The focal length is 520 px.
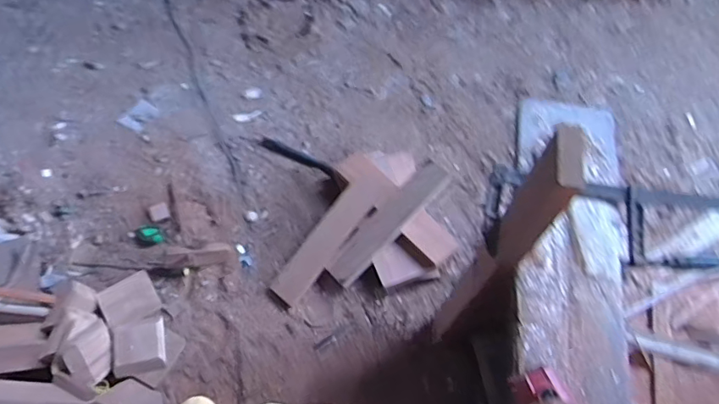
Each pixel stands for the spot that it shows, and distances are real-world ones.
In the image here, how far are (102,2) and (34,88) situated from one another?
462 millimetres

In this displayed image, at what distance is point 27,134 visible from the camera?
182.7 cm

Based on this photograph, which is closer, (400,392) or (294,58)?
(400,392)

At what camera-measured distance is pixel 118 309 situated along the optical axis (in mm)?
1503

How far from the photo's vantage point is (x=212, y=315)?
1523 millimetres

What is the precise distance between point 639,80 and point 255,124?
57.41 inches

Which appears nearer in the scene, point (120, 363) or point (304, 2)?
point (120, 363)

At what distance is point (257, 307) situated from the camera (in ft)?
5.062

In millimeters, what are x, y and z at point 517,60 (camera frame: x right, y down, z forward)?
(616, -548, 2012)

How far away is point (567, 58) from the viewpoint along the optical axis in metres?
2.026

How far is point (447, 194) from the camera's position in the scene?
5.681ft

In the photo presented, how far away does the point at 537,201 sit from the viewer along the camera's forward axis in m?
0.872

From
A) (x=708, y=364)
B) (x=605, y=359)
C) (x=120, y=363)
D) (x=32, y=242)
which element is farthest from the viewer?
(x=32, y=242)

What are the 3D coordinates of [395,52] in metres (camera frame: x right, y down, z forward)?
(0.141, -0.581, 2.037)

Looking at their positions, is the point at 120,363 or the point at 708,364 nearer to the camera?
the point at 708,364

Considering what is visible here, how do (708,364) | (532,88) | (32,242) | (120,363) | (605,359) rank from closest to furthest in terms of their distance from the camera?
(605,359)
(708,364)
(120,363)
(32,242)
(532,88)

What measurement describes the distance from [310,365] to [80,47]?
4.901 feet

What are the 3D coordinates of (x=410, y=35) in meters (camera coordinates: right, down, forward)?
(0.204, -0.662, 2.074)

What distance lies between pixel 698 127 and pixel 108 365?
2.096 meters

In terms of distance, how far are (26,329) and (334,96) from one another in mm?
1207

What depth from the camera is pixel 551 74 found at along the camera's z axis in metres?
1.984

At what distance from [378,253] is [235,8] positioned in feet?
4.031

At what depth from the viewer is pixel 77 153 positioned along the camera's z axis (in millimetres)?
1778
